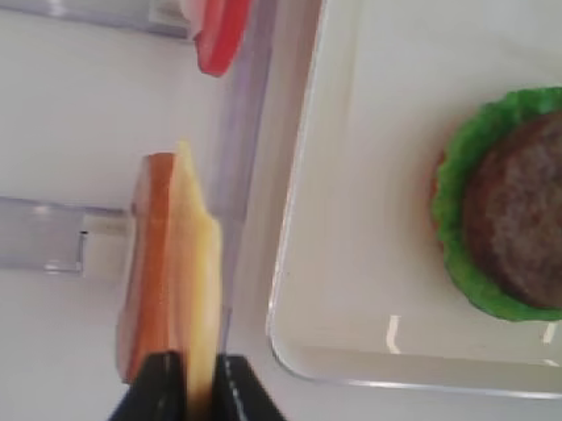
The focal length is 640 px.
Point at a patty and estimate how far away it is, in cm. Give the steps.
Pixel: (537, 199)
Opposite edges: (537, 117), (537, 307)
Span in the image = 307 - 117 = 190 px
True span: about 8.7 cm
Distance from the camera = focal length * true span / span in the image = 640 * 8.7 / 190 = 29.3 cm
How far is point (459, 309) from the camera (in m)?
0.348
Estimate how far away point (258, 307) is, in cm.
32.8
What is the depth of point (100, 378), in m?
0.319
